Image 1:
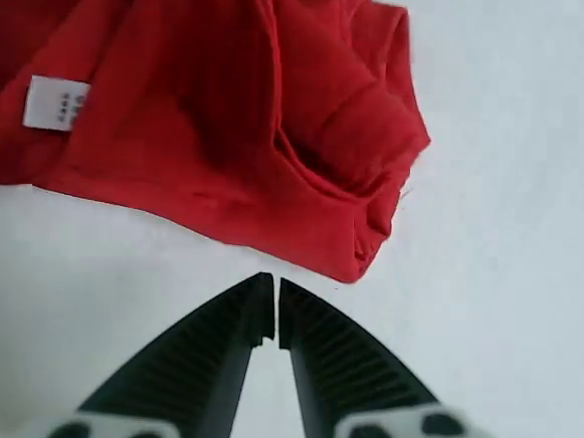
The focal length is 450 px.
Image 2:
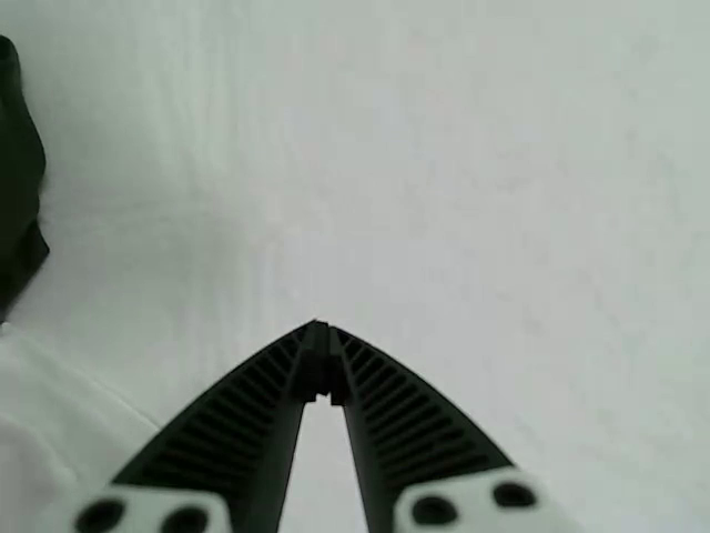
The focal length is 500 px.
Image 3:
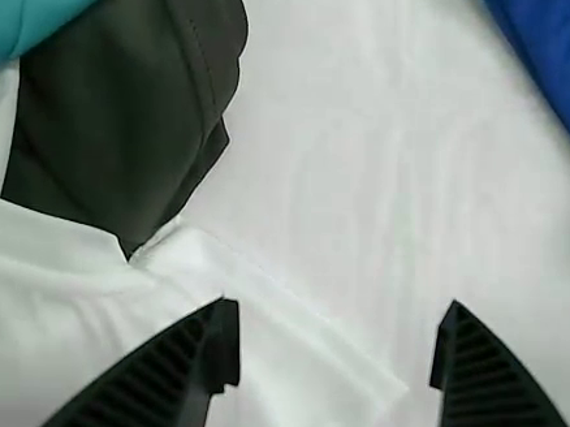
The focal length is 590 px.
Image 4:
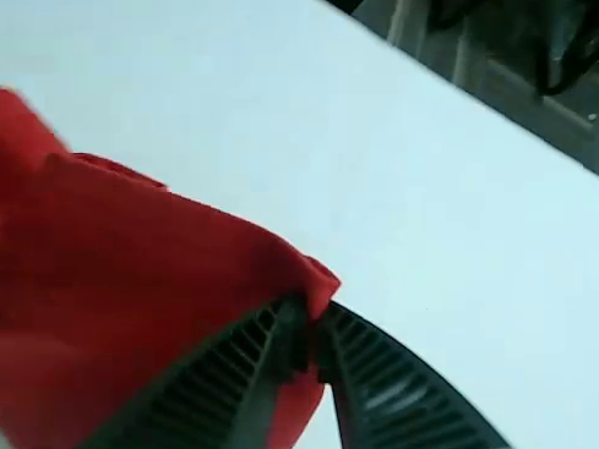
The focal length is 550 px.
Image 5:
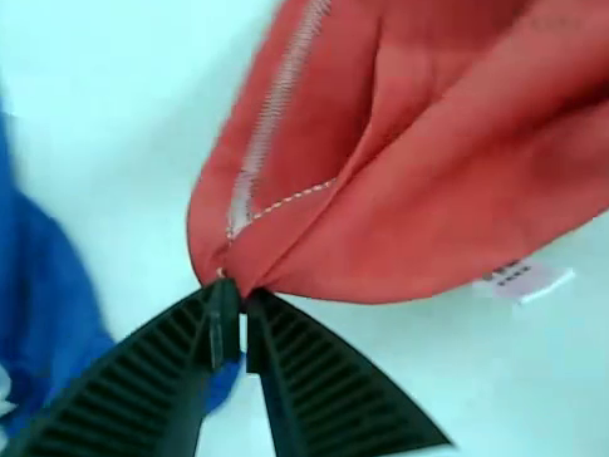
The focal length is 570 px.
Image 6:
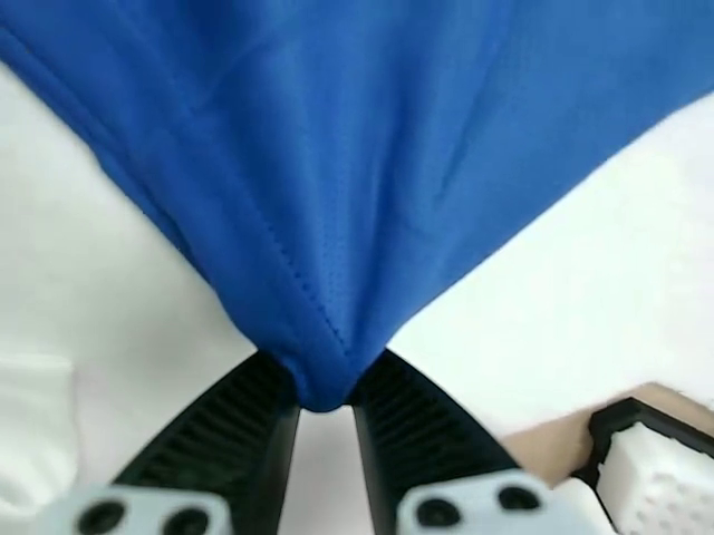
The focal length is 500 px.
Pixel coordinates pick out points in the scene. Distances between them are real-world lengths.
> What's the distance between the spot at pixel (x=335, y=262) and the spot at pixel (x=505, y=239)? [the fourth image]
Going straight from the spot at pixel (x=335, y=262) to the spot at pixel (x=505, y=239) covers 16.2 cm.
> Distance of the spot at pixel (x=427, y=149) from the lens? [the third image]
The spot at pixel (x=427, y=149) sits 21.1 cm from the camera.
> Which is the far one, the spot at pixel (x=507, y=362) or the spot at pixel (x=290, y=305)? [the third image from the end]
Of the spot at pixel (x=507, y=362) and the spot at pixel (x=290, y=305), the camera is farther from the spot at pixel (x=507, y=362).
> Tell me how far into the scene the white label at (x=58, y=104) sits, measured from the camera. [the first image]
By my estimate, the white label at (x=58, y=104) is 15.5 cm from the camera.
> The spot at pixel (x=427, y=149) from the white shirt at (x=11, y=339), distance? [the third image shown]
The actual distance between the spot at pixel (x=427, y=149) and the white shirt at (x=11, y=339) is close to 16.4 cm.
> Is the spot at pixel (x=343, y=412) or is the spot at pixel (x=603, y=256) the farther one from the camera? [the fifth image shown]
In terms of distance to the camera, between the spot at pixel (x=343, y=412) and the spot at pixel (x=603, y=256) the larger belongs to the spot at pixel (x=603, y=256).
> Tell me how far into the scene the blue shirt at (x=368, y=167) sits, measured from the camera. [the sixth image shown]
The estimated depth of the blue shirt at (x=368, y=167) from the camera is 11.7 cm.
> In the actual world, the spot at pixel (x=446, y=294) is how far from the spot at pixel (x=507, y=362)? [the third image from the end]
distance from the spot at pixel (x=446, y=294) to the spot at pixel (x=507, y=362) is roughly 6.9 cm
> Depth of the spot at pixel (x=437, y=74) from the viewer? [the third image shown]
The range from the camera to the spot at pixel (x=437, y=74) is 20.7 cm.
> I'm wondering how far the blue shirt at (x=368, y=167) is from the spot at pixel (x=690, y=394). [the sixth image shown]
Going straight from the spot at pixel (x=690, y=394) to the blue shirt at (x=368, y=167) covers 12.7 cm.
